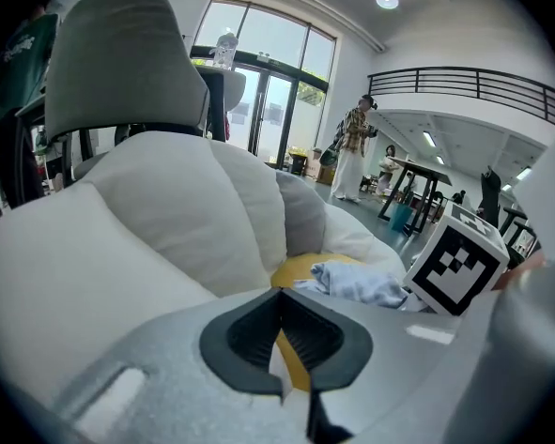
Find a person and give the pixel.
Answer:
(356,146)

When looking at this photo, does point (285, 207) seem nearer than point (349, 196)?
Yes

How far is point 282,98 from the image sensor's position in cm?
264.8

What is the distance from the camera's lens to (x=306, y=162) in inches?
130.17

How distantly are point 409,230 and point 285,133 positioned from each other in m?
3.171

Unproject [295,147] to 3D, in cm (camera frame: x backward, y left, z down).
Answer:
(-336.2, -45.6, -189.9)

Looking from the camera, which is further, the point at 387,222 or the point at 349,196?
the point at 349,196

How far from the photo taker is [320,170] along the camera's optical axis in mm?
2917

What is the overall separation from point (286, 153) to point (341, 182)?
1979 millimetres

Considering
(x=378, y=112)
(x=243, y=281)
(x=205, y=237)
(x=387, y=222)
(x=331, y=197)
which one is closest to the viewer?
(x=205, y=237)

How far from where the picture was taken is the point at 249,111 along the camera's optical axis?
2614mm

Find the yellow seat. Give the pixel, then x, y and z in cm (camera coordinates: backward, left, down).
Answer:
(300, 268), at (-36.1, -5.9, 12.4)

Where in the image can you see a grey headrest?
(117, 58)

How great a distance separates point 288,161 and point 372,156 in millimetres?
3034

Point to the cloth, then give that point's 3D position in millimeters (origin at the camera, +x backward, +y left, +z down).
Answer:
(356, 285), at (-165, -104, 85)

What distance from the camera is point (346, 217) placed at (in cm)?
54.8

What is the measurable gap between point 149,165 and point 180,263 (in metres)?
0.119

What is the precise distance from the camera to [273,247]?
0.354m

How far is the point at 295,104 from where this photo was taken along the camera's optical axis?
2813 millimetres

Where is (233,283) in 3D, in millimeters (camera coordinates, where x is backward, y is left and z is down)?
(-193, 64, 91)

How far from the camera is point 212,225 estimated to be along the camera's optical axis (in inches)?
7.25
